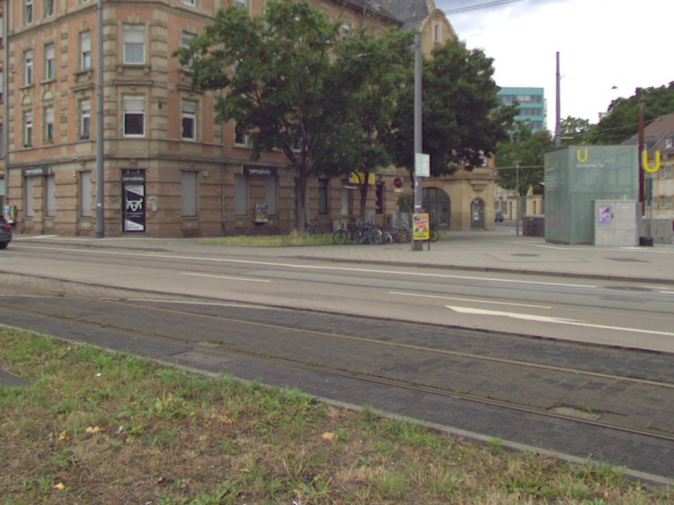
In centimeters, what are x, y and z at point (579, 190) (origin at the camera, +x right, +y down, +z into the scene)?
(1007, -254, 2867)

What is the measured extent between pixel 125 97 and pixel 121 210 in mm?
5512

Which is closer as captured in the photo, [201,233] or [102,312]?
[102,312]

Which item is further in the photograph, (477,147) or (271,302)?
(477,147)

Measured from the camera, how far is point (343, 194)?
4638 centimetres

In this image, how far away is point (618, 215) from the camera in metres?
27.7

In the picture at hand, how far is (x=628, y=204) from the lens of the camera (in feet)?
90.2

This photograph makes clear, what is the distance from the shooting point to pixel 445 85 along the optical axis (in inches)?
1487

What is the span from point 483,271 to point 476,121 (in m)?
21.8

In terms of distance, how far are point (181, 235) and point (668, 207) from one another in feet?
192

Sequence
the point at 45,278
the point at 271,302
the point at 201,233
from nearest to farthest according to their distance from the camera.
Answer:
the point at 271,302 → the point at 45,278 → the point at 201,233

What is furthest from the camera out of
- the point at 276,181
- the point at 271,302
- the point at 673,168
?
the point at 673,168

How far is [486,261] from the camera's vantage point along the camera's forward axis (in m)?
19.9

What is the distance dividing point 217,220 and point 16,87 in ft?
48.6

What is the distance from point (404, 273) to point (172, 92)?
67.4 ft

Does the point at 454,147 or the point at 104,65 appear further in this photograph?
the point at 454,147

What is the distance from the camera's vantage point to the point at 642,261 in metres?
20.3

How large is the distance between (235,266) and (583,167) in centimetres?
1668

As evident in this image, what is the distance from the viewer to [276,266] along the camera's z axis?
761 inches

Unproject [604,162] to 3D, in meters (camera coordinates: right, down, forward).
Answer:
(11.09, -3.67, 28.60)

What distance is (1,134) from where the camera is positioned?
38941 millimetres

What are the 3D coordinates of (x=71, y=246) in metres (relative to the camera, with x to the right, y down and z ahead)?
(-11.92, -0.23, 29.27)

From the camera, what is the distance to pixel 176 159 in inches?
1317
